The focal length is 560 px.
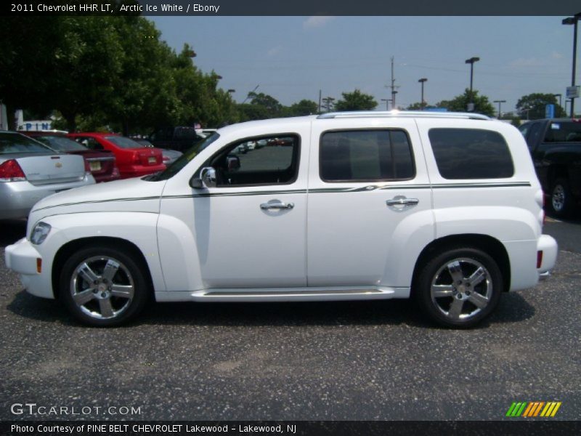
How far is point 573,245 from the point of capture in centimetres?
806

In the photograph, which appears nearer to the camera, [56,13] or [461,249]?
[461,249]

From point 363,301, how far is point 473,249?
131cm

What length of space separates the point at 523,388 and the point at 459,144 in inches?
78.9

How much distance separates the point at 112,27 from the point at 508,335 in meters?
15.9

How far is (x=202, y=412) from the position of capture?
3.33m

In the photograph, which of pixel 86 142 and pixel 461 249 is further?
pixel 86 142

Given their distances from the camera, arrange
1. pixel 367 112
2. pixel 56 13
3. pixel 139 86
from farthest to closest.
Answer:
1. pixel 139 86
2. pixel 56 13
3. pixel 367 112

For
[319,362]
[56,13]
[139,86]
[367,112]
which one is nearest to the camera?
[319,362]

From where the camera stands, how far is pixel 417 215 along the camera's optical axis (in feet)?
14.7

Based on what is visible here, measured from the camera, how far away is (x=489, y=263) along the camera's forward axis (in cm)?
455

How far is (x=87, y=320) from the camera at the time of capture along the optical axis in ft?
15.1

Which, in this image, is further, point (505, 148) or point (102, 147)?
point (102, 147)

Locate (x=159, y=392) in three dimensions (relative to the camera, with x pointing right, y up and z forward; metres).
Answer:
(-0.85, -1.12, 3.58)

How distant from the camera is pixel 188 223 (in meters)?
4.48

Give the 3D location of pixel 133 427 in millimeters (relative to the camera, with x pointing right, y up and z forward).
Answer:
(-899, -1204, 3189)

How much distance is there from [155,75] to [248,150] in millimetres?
19775

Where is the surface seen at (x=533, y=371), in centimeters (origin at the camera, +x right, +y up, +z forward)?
(170, -108, 389)

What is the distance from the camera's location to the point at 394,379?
3.76 metres

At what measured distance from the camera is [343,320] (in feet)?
16.1

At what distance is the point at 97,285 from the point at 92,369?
861 mm

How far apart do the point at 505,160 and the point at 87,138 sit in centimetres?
1100

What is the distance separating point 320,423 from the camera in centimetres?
322
